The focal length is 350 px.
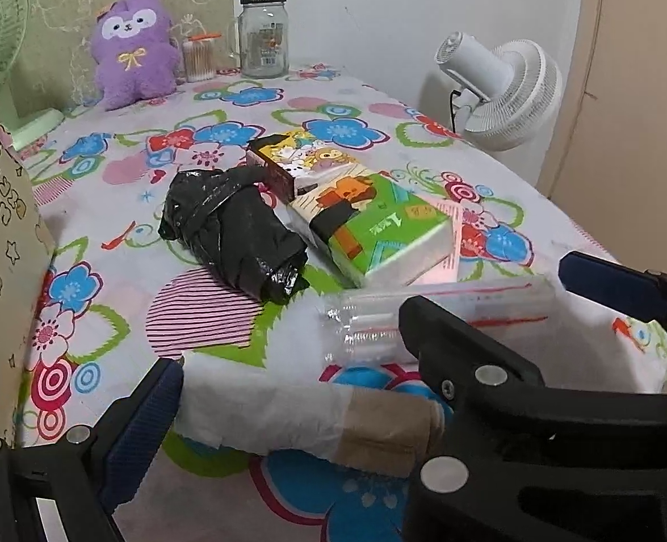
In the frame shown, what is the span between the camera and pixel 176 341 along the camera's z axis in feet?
0.468

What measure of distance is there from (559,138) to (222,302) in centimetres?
127.5

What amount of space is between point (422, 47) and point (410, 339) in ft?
2.667

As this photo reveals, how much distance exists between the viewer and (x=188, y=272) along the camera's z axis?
173mm

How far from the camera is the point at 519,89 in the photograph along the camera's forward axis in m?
0.567

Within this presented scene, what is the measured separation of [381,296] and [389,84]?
0.750 metres

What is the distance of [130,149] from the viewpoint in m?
0.287

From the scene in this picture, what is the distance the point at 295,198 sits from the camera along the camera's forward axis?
8.10 inches

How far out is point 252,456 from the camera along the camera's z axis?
109 mm

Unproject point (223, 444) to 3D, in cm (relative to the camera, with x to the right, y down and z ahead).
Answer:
(-3.6, 5.8, 10.3)

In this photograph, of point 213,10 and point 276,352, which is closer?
point 276,352

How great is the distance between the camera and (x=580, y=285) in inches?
5.15

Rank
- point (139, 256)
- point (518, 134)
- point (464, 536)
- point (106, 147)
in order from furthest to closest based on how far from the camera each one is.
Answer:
point (518, 134)
point (106, 147)
point (139, 256)
point (464, 536)

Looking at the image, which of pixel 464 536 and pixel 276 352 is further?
pixel 276 352

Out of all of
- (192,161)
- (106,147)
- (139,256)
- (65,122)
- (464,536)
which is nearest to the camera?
(464,536)

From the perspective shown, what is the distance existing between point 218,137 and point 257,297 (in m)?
0.218

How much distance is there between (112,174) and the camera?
0.252 metres

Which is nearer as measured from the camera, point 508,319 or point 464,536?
point 464,536

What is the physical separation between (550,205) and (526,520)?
0.274 m

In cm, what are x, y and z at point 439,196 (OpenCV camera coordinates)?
(7.6, -5.3, 23.9)

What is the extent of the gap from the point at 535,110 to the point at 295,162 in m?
0.587

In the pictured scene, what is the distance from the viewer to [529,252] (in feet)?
0.650

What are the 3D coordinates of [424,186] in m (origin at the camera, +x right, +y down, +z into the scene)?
(0.068, -0.062, 0.246)
